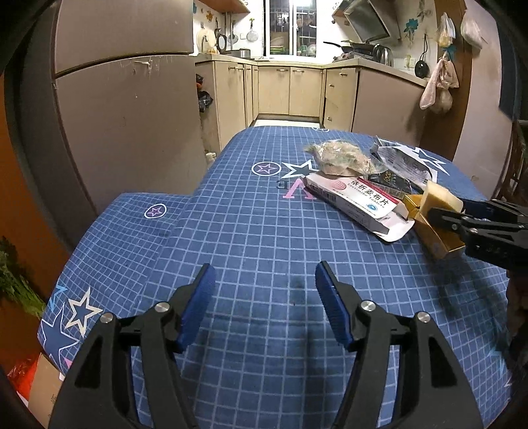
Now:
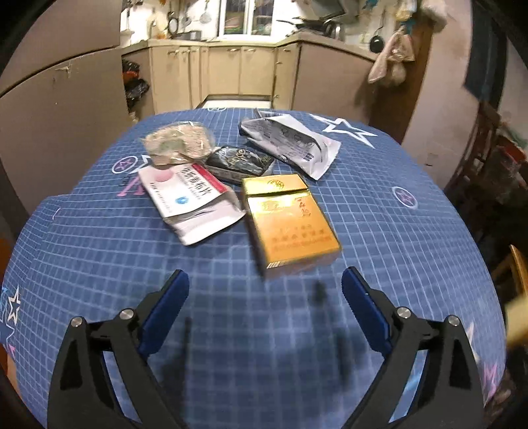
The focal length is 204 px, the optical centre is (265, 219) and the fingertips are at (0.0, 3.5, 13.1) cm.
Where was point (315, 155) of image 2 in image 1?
[429, 180]
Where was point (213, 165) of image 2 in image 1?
[374, 181]
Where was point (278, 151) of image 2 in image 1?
[401, 175]
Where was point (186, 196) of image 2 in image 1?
[372, 204]
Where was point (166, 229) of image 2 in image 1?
[360, 230]
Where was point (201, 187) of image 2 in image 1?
[379, 198]
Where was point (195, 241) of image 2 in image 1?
[394, 239]
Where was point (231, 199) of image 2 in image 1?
[398, 209]
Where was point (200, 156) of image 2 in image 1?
[367, 172]
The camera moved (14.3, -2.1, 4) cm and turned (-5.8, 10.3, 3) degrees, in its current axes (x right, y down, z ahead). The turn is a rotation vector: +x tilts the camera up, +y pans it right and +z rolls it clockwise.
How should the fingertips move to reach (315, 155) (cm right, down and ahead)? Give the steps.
Match in image 1: (429, 180)
Lens distortion: too large to triangulate
Estimated depth ≈ 22.7 cm
Right of the camera ≈ 5.8 cm
Down from the camera ≈ -7.5 cm
From the fingertips = (right, down, depth) − fingertips = (5.8, -7.5, 22.7) − (0.0, 3.5, 13.1) = (5.8, -11.0, 9.6) cm
Between the fingers? no
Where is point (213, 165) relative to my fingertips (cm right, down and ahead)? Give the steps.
Match in image 1: (374, 181)
Lens distortion: too large to triangulate
Estimated depth ≈ 19.8 cm
Right of the camera ≈ -5.3 cm
Down from the camera ≈ -5.5 cm
From the fingertips = (right, down, depth) − fingertips = (-5.3, -5.5, 19.8) − (0.0, 3.5, 13.1) = (-5.3, -9.0, 6.7) cm
Between the fingers? no
